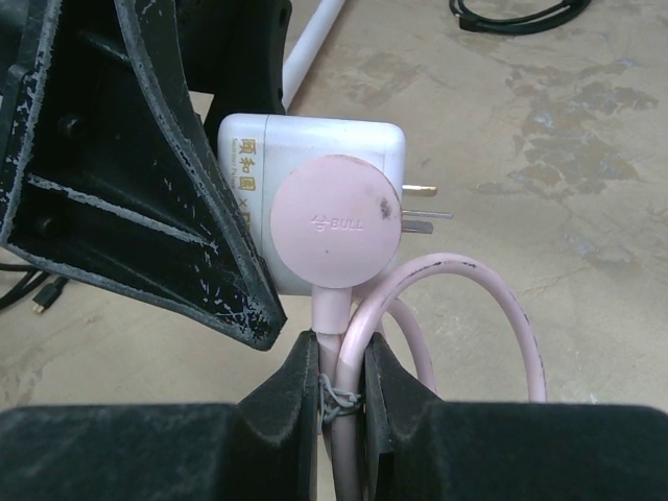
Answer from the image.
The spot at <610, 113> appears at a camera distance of 368 mm.
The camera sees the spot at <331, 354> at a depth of 129 mm.
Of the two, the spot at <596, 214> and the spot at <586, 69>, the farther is the spot at <586, 69>.
